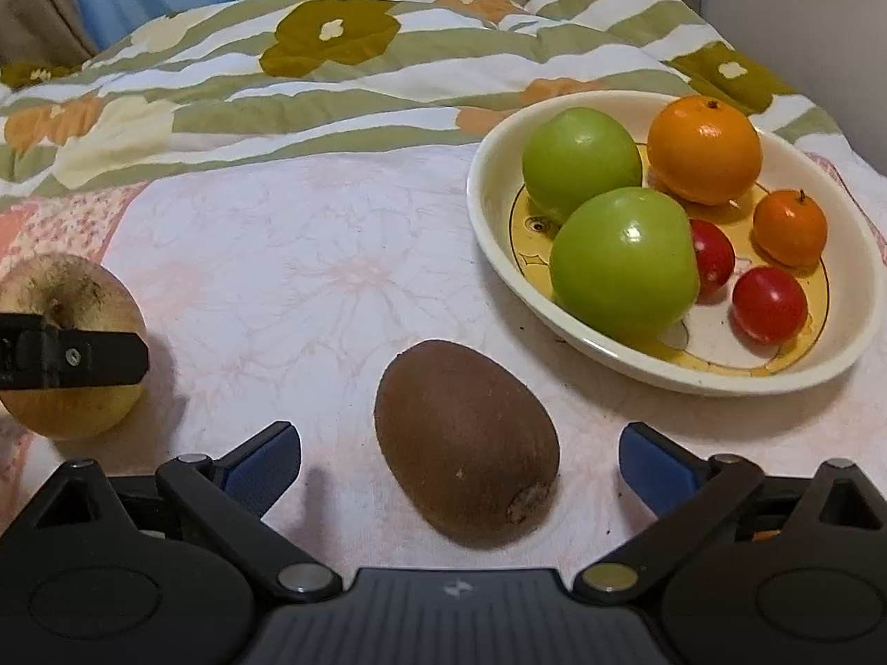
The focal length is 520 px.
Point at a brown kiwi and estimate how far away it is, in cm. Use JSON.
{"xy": [469, 442], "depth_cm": 14.0}
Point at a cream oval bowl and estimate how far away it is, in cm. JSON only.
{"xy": [855, 274], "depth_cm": 18.9}
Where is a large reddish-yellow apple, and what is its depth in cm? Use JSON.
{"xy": [67, 289], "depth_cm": 15.0}
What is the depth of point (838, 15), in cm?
68.7
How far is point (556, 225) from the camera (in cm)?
23.9
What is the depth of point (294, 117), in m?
0.67
